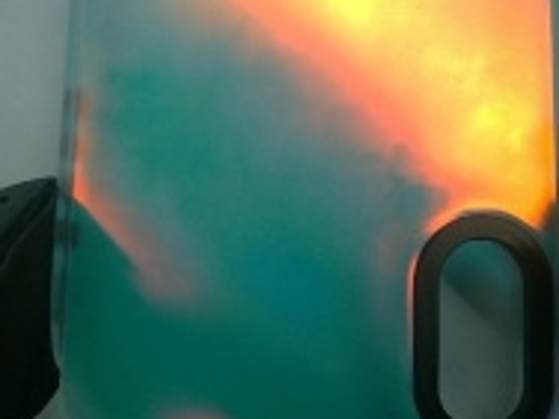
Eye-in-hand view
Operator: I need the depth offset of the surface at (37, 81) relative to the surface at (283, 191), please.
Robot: about 0.9in
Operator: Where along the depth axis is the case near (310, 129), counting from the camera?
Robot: about 3.3in
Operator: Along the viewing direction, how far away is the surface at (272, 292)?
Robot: about 3.2in
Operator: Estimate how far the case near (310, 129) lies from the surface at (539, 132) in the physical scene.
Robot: about 1.2in
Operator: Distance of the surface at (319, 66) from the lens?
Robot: about 3.3in
